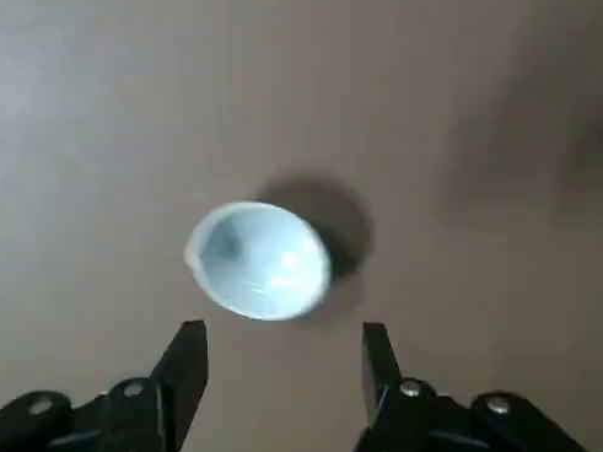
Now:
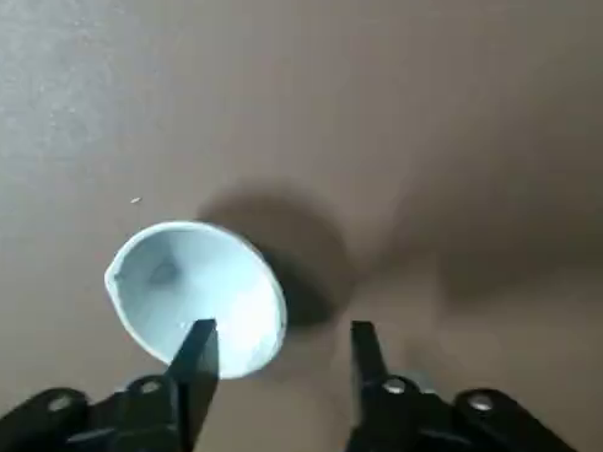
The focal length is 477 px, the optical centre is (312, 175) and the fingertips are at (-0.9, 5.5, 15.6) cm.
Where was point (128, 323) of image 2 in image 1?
[208, 286]
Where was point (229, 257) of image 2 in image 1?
[283, 227]
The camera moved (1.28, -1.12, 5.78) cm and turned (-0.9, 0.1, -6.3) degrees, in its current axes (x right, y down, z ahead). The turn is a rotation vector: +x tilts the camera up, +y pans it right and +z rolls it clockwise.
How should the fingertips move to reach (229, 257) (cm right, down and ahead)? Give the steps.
Same point in image 1: (283, 227)
Lens distortion: small
Corrected for the turn = (283, 227) rotated by (0.9, -0.1, 6.3) degrees = (277, 216)
Shift in x = 277 − 229 = 48 px
Pixels from centre = 277 − 312 = -35 px
Depth = (focal length × move right − pixels from centre × move ahead) / shift = (477 × 1.28 − (-35) × 5.78) / 48 = (610.56 − (-202.3)) / 48 = 812.86 / 48 = 16.9 cm
Right of the camera = (x − centre x) × depth / focal length = (229 − 312) × 16.9 / 477 = -2.9 cm
Down from the camera = (y − centre y) × depth / focal length = (257 − 175) × 16.9 / 477 = 2.9 cm
From the fingertips = (right, down, depth) − fingertips = (-2.9, 2.9, 16.9) − (-0.9, 5.5, 15.6) = (-2.0, -2.6, 1.3) cm
Is that point where the fingertips would close? no
